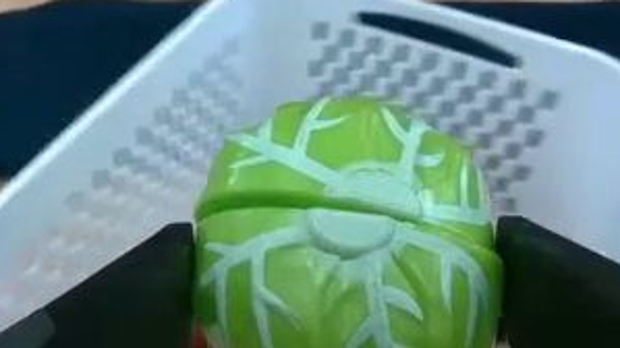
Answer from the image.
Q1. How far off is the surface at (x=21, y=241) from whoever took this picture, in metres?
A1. 0.174

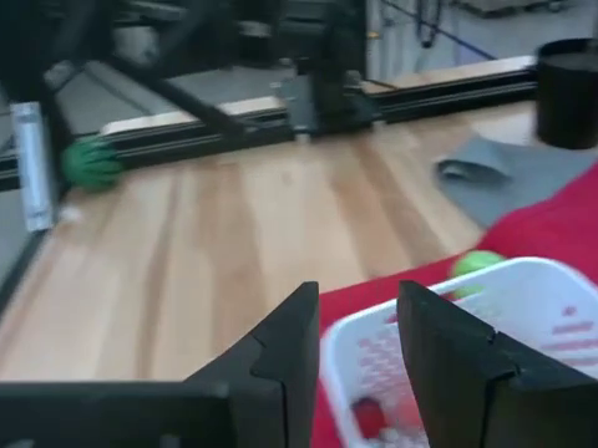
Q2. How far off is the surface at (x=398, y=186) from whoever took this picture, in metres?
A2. 0.451

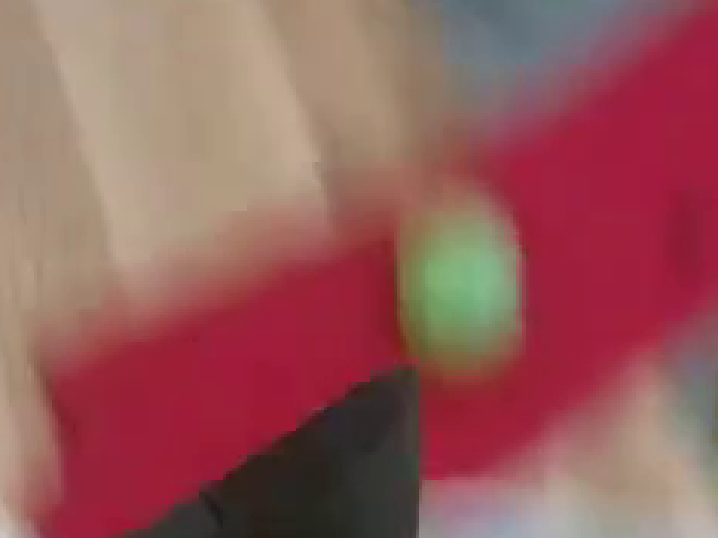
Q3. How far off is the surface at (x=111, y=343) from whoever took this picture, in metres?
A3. 0.352

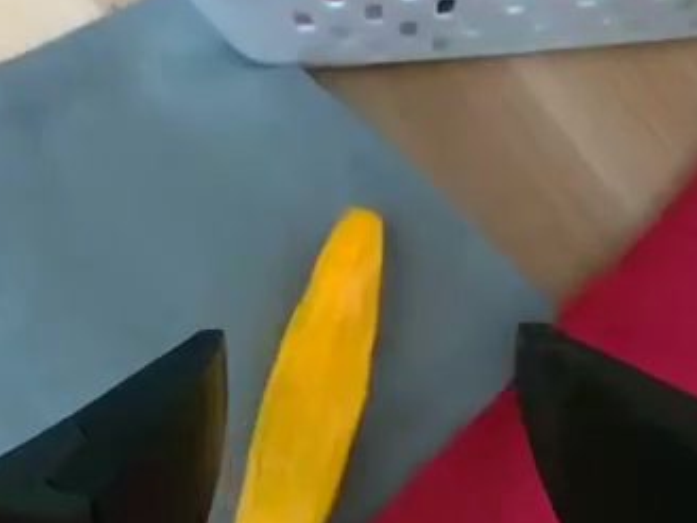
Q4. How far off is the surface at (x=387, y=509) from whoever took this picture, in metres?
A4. 0.119

